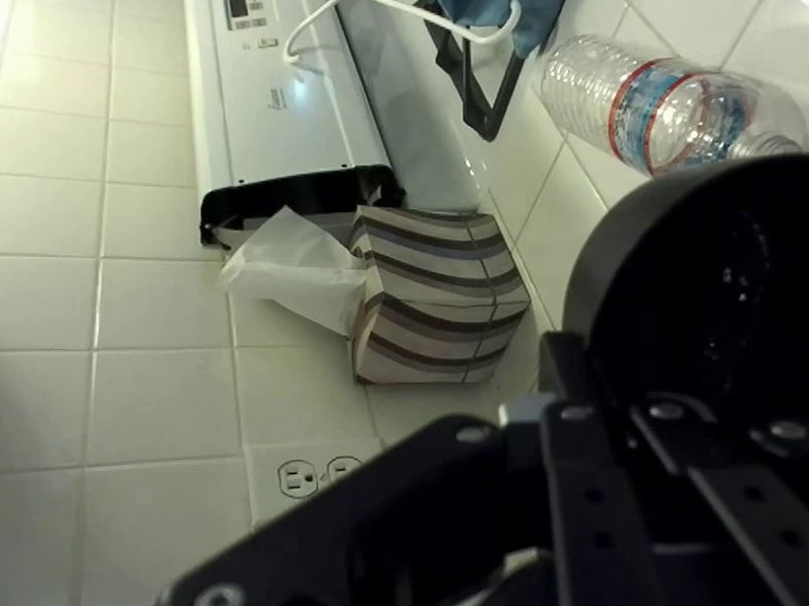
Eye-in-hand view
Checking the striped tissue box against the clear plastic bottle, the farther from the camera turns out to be the striped tissue box.
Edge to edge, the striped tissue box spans 14 cm.
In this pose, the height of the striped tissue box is 13 cm.
